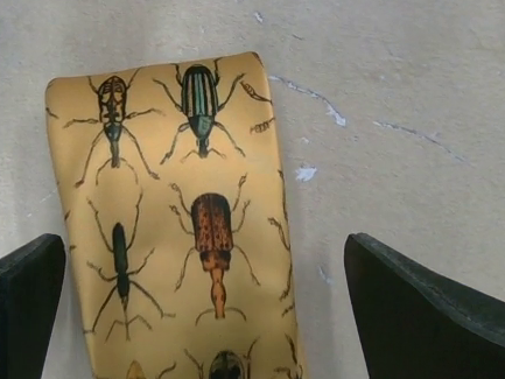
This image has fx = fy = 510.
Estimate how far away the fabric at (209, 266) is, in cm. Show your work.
True size ≈ 5.0 cm
Endpoints: (75, 285), (290, 255)
Size in pixels = √((290 - 75)² + (285 - 255)²) = 217 px
Depth = focal length × true size / size in pixels = 510 × 5.0 / 217 = 11.8 cm
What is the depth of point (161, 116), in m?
0.118
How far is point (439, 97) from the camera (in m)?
0.174
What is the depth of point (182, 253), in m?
0.119
